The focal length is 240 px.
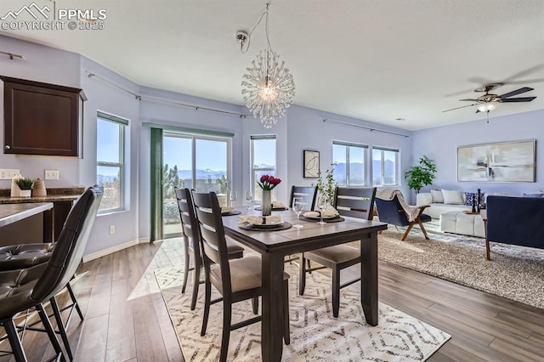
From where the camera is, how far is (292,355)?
4.91ft

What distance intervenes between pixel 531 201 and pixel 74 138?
213 inches

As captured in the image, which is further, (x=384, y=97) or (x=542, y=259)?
(x=384, y=97)

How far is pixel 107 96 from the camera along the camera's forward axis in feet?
11.5

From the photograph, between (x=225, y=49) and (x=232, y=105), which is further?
(x=232, y=105)

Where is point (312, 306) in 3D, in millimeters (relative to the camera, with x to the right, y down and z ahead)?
(343, 1066, 2078)

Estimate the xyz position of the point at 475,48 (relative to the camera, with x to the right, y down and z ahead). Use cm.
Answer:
(236, -154, 284)

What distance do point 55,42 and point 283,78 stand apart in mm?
2662

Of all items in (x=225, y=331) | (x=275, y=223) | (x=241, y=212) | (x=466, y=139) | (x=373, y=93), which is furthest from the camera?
(x=466, y=139)

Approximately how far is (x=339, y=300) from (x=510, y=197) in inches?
107

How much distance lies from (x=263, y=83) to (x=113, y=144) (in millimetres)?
2712

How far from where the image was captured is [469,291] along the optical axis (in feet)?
7.77

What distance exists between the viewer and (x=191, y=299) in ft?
7.14

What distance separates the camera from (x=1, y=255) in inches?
61.6

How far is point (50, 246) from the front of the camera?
175cm

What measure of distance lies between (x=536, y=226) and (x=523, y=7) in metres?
2.35

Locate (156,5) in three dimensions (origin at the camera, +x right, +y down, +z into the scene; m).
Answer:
(-1.02, -1.55, 2.15)

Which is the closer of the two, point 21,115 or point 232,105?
point 21,115

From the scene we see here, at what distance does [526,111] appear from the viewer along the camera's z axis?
558cm

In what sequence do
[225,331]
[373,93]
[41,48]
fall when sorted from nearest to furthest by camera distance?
[225,331] < [41,48] < [373,93]

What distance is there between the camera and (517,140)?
5.73 m

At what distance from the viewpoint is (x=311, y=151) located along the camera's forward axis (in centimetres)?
530

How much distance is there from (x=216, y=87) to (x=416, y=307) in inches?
155
